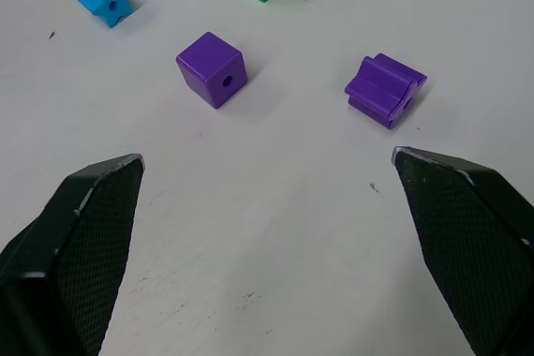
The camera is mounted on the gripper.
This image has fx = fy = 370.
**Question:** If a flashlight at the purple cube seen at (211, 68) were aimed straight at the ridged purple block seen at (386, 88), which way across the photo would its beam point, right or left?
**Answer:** Right.

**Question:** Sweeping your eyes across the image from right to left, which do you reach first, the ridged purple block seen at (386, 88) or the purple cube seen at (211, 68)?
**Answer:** The ridged purple block.

